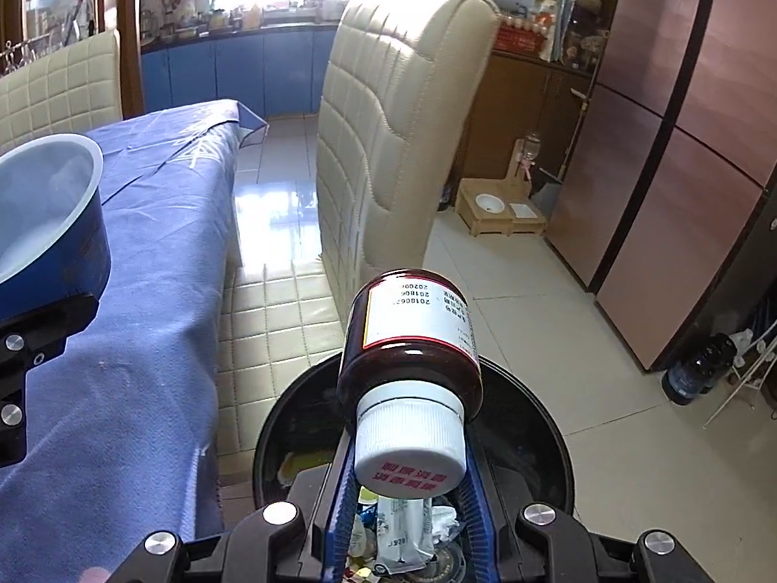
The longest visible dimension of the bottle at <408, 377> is 3 inches.
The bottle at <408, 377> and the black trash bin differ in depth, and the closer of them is the bottle.
